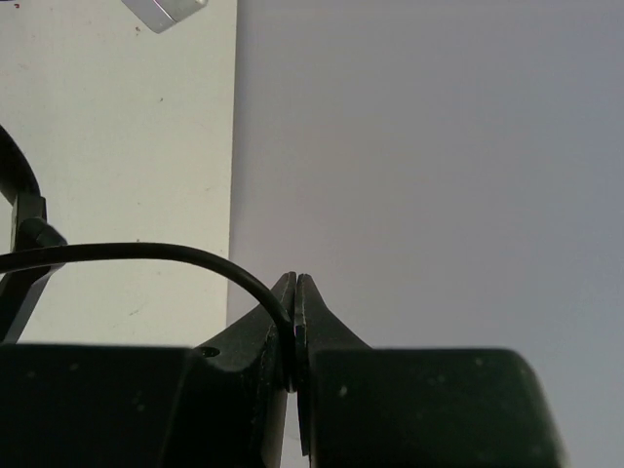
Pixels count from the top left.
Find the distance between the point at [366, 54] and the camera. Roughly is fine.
58 cm.
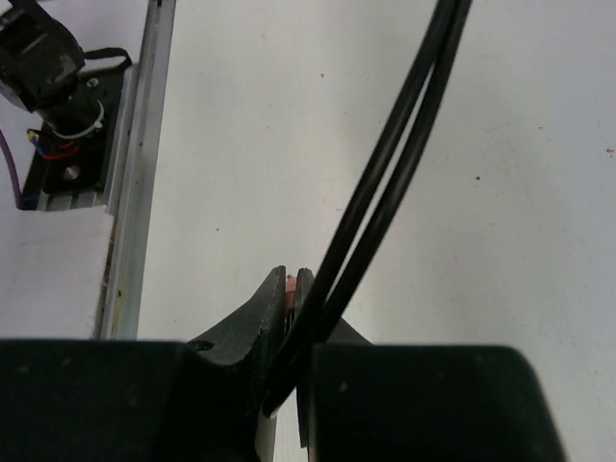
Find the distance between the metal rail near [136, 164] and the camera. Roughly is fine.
43 cm.
